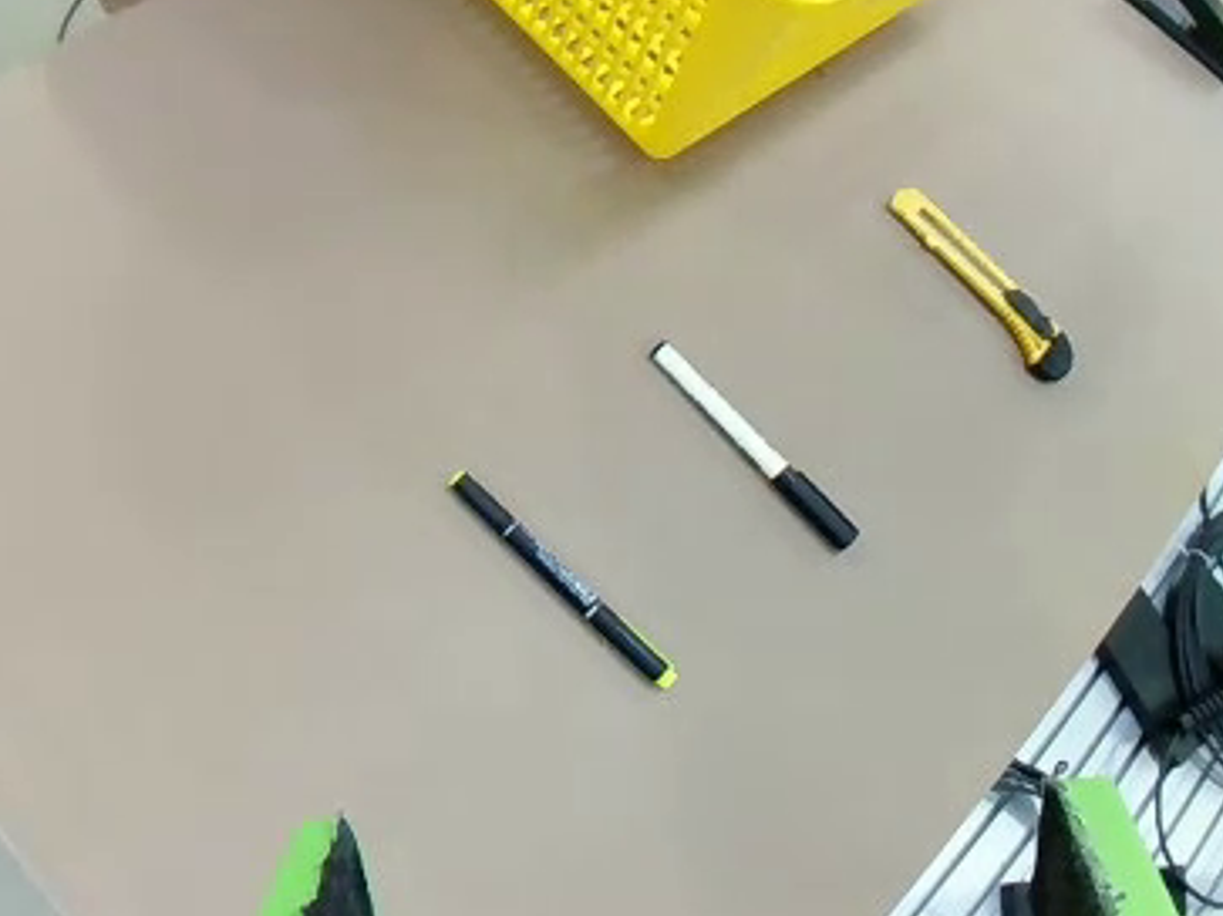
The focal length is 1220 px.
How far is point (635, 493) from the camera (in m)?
0.574
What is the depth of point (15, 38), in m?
1.564
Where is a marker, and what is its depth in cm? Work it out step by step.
Pixel: (786, 479)
Opposite edges: (655, 348), (850, 543)
Size in the image = sqrt((850 - 655)^2 + (543 - 348)^2) = 276 px
True size ≈ 13.7 cm
Distance = focal length * true size / size in the image = 1220 * 13.7 / 276 = 60.6 cm
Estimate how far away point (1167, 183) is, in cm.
80.5
